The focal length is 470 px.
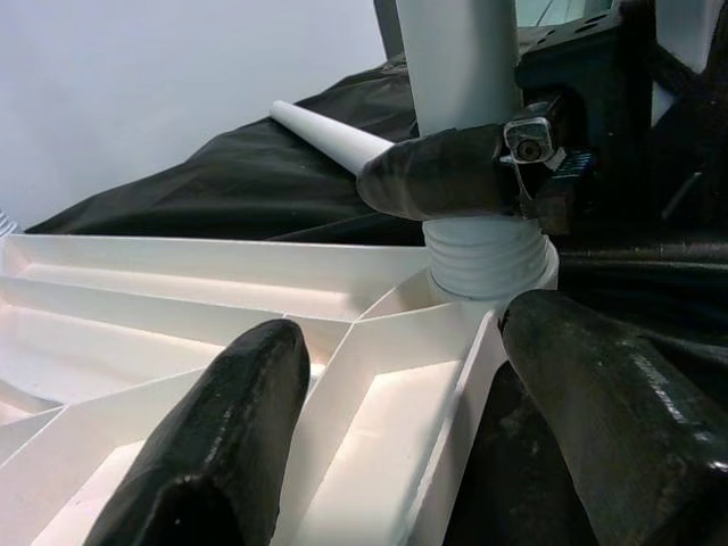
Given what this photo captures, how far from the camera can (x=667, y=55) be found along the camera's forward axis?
10.4 centimetres

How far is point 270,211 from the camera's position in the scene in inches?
13.22

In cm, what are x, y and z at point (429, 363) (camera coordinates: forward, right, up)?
(19.1, 2.5, -3.8)

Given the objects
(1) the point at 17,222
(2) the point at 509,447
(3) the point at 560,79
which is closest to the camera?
(3) the point at 560,79

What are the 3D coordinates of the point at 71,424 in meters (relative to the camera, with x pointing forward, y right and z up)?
(0.164, -0.106, -0.055)

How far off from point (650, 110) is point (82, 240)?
35.1 centimetres

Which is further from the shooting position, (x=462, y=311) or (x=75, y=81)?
(x=75, y=81)

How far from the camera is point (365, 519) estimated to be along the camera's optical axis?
14.6 cm

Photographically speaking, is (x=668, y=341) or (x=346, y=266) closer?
(x=668, y=341)

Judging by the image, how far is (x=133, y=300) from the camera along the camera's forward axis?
0.252 metres

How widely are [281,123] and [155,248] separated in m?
0.254

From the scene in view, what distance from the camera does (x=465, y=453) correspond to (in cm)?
15.5

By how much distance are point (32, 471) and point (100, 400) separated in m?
0.028

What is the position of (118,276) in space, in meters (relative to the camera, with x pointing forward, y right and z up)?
(0.324, -0.175, -0.005)

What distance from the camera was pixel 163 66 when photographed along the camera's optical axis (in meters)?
0.539

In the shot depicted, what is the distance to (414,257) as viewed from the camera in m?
0.212

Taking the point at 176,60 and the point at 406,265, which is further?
the point at 176,60

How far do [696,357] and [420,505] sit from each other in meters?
0.122

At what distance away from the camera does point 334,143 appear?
36.9 centimetres

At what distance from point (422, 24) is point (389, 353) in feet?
0.392

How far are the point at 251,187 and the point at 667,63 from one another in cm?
31.4

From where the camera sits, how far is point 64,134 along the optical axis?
1.612 feet

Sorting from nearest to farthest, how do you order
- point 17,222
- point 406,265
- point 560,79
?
point 560,79 < point 406,265 < point 17,222
